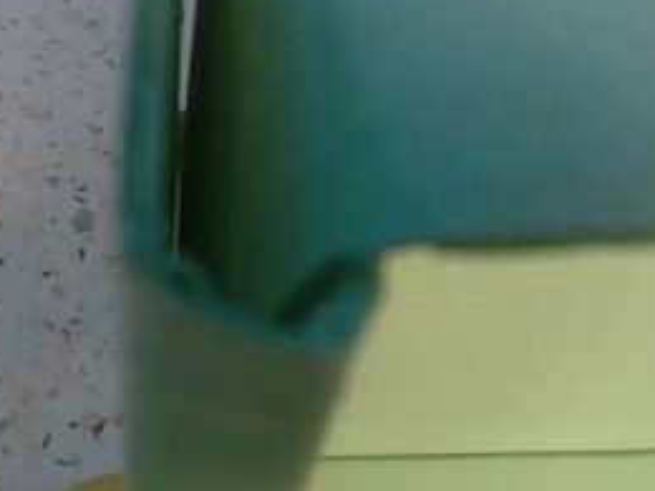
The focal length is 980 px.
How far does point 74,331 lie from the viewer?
0.18 meters

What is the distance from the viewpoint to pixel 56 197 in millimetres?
185

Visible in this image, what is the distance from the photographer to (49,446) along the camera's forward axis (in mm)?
167

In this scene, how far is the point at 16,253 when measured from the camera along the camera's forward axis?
178mm

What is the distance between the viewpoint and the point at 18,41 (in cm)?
19.5

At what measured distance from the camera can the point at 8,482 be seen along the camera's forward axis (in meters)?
0.16

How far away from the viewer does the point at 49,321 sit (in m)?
0.17

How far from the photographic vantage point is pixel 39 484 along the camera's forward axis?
16.4cm

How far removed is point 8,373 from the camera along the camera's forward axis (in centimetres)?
16.9
